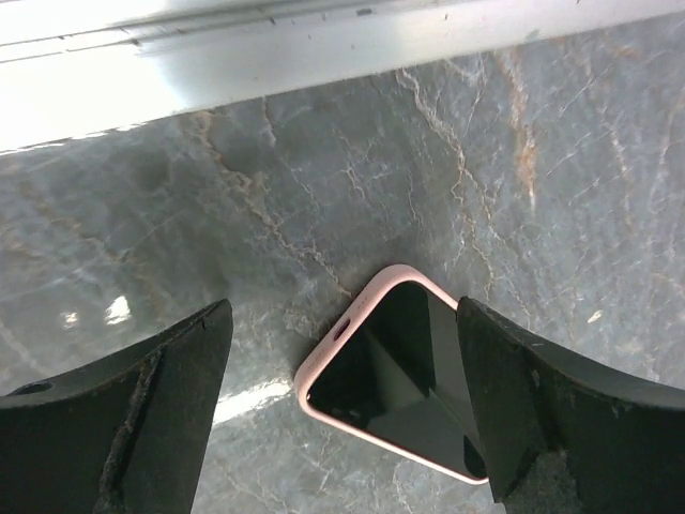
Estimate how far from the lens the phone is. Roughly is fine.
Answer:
The camera depth at the phone is 7 inches.
